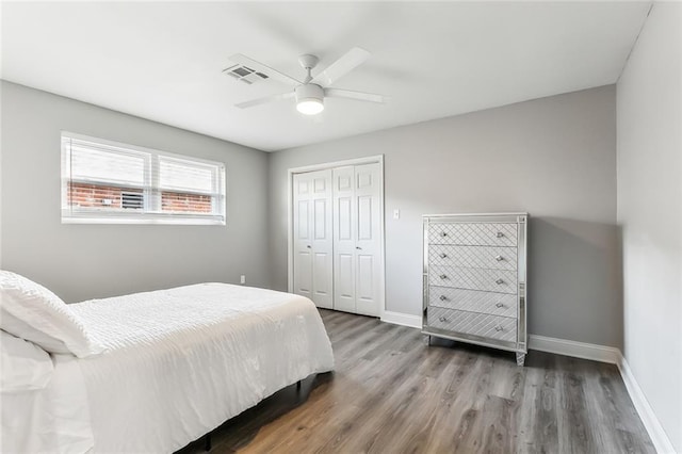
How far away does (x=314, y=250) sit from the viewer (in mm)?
4840

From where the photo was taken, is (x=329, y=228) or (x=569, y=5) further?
(x=329, y=228)

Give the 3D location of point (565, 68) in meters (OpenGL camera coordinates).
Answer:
(1.80, 1.27, -2.54)

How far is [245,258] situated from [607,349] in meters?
4.37

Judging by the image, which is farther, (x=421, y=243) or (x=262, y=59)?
(x=421, y=243)

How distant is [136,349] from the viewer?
149cm

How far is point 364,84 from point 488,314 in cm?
238

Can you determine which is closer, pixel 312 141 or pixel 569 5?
pixel 569 5

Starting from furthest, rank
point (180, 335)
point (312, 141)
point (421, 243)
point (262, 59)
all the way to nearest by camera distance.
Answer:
point (312, 141), point (421, 243), point (262, 59), point (180, 335)

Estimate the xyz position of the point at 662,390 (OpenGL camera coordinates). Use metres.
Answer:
(1.71, -0.87, -1.69)

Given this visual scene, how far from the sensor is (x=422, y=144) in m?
3.81

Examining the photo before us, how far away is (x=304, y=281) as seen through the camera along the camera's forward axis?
4.97m

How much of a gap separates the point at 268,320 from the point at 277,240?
124 inches

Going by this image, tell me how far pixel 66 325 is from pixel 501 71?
3242 mm

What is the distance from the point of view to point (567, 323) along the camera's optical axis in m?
2.97

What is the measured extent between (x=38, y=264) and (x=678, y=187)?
181 inches

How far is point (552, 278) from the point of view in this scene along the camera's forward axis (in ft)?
9.97

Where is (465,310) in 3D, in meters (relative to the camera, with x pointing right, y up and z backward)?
(1.19, -0.80, -3.04)

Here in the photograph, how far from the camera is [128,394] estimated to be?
4.55ft

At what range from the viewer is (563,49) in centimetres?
228

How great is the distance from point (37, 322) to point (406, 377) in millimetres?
2300

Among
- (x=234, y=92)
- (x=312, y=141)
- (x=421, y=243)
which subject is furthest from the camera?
(x=312, y=141)

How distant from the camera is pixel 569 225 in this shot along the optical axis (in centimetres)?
297
